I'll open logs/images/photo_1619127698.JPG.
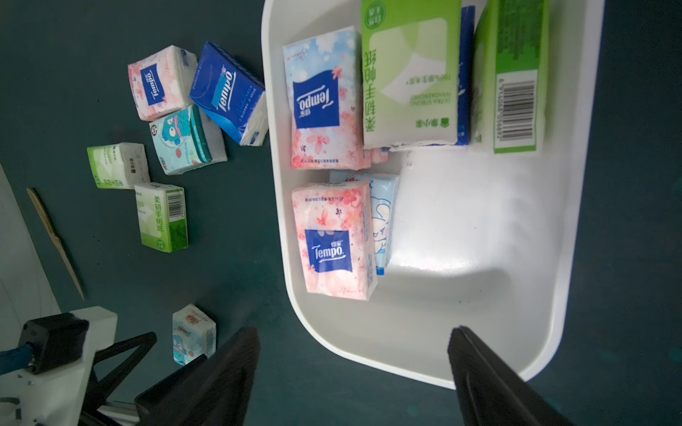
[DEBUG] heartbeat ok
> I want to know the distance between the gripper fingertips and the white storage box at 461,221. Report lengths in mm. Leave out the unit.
133
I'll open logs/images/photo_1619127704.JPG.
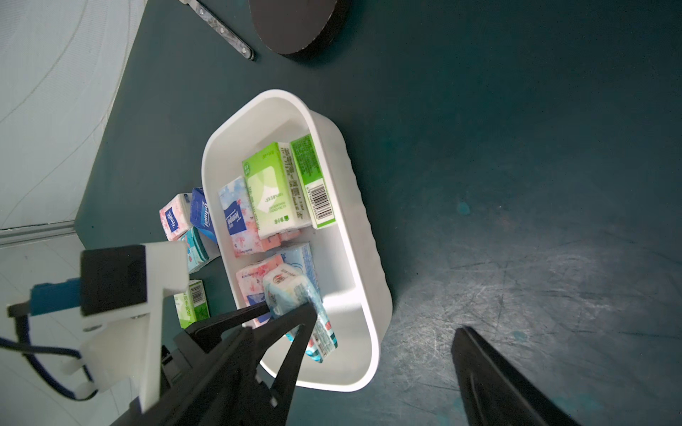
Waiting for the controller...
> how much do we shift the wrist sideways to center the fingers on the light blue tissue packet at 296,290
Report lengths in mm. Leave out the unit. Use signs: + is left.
48
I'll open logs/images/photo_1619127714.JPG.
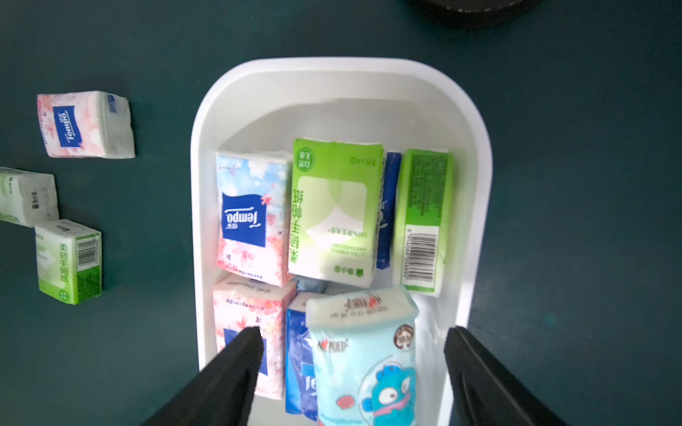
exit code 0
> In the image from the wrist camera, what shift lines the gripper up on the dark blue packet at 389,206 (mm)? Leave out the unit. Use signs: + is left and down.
-22, -25
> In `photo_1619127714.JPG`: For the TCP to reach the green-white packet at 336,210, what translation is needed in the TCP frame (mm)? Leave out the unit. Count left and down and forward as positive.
10, -27, 60
